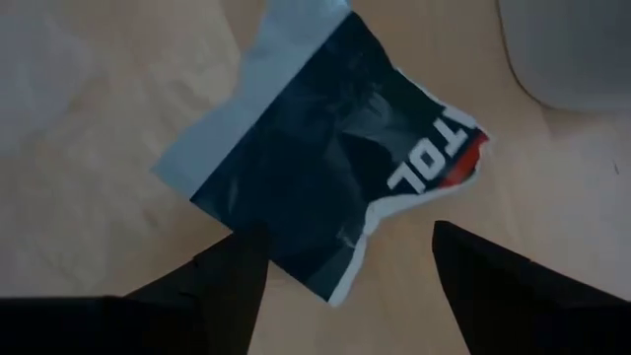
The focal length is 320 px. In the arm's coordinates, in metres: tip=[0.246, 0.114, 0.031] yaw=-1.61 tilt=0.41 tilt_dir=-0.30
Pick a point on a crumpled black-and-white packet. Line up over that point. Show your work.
Crumpled black-and-white packet: at (325, 177)
Where the gripper would land: (332, 223)
Offset right in the image ≈ -0.003 m
Offset up in the image ≈ 0.020 m
Image right, in the arm's axes = (cos(yaw), sin(yaw)) = (cos(-1.61), sin(-1.61)) = (-0.039, -0.999)
Image up, in the arm's axes = (-sin(yaw), cos(yaw)) = (0.999, -0.039)
Move = offset right * image right + offset up * image up = -0.003 * (-0.039, -0.999) + 0.020 * (0.999, -0.039) = (0.020, 0.002) m
Target = tip + move = (0.246, 0.114) + (0.020, 0.002) = (0.266, 0.116) m
Distance to move = sqrt(0.020^2 + 0.002^2) = 0.02010 m
Lined up before moving (within 0.02 m)? 0.02010 >= 0.02, so no
